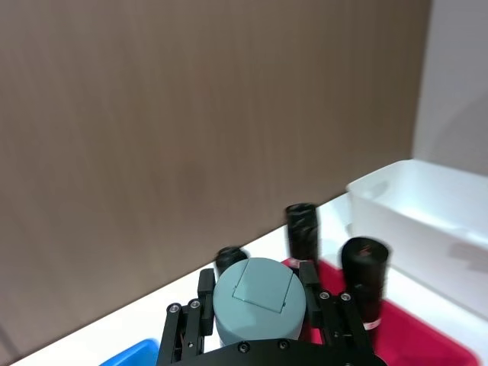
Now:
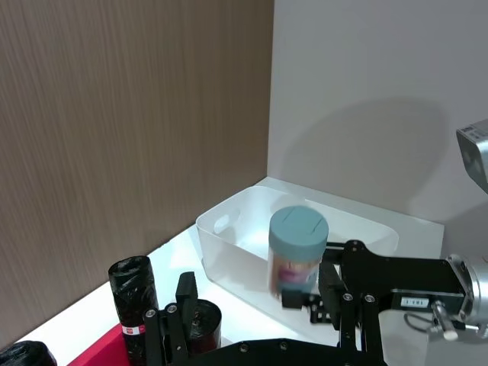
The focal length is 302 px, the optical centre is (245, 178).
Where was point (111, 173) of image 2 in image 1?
[274, 140]
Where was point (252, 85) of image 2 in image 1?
[404, 59]
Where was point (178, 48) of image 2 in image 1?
[335, 26]
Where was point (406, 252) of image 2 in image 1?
out of view
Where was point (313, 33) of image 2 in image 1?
out of view
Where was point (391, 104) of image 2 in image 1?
out of view
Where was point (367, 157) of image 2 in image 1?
out of view
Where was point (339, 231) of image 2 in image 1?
out of view
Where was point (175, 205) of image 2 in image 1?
[322, 176]
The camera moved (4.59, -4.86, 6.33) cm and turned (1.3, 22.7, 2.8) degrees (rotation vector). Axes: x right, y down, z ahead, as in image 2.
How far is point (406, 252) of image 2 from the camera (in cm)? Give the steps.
Match in image 1: out of view, so can't triangulate
Depth by eye ≈ 62.3 cm
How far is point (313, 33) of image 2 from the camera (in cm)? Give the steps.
Match in image 1: out of view, so can't triangulate
Depth by eye ≈ 72.2 cm
